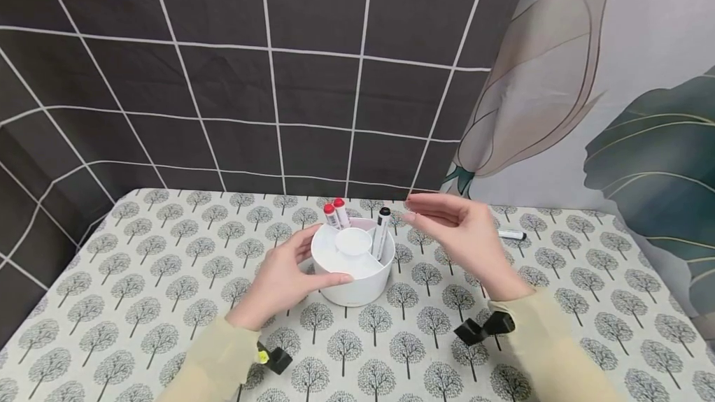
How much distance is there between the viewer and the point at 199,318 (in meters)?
0.471

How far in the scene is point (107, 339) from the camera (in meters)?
0.436

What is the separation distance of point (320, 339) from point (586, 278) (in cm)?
45.2

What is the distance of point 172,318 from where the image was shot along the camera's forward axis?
0.466 m

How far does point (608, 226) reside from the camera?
644mm

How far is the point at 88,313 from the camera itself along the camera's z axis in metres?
0.462

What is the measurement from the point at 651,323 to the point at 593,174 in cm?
28.2

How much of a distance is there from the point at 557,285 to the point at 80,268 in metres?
0.784

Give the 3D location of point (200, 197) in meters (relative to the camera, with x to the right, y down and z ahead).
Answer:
(-0.316, -0.007, 0.649)

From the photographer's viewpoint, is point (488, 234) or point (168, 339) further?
point (168, 339)

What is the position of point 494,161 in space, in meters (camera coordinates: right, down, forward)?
(0.237, -0.074, 0.588)

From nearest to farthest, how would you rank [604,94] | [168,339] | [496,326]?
[496,326] → [168,339] → [604,94]

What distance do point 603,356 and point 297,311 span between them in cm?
44.1

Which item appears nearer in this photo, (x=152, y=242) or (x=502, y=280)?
(x=502, y=280)

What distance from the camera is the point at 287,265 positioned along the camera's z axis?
1.352 ft

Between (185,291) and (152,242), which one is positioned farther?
(152,242)

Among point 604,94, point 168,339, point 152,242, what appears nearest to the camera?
point 168,339

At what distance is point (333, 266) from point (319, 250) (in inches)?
1.30

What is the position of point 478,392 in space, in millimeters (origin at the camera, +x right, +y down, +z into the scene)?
(157, 278, 418)

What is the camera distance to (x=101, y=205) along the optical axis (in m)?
0.634

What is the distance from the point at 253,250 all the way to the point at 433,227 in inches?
13.10

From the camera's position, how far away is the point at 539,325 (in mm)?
342

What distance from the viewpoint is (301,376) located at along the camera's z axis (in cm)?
42.0
